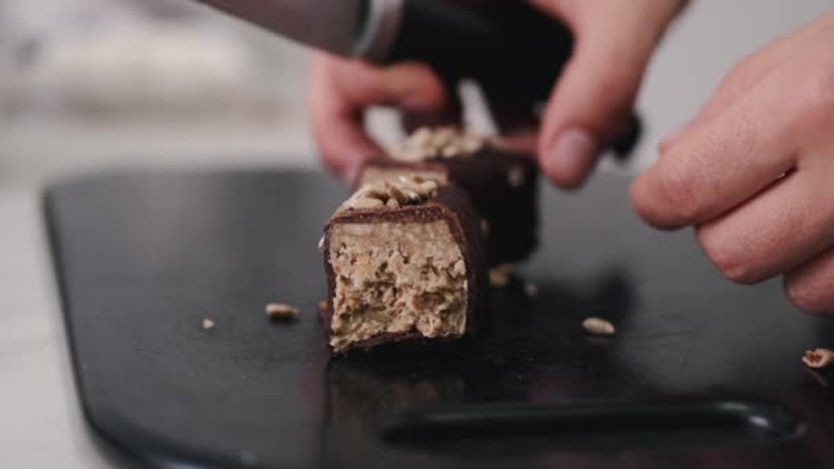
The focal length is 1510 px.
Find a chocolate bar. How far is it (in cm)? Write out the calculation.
Pixel: (476, 177)
Opposite edges: (402, 141), (538, 222)
Size in pixels = sqrt((538 - 402)^2 + (222 - 141)^2) = 158 px
Real size: about 3.8 cm
Depth = focal length * real size / size in pixels = 1510 * 3.8 / 158 = 36.3 cm
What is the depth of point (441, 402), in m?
0.27
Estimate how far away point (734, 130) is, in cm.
29.0
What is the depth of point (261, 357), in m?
0.29
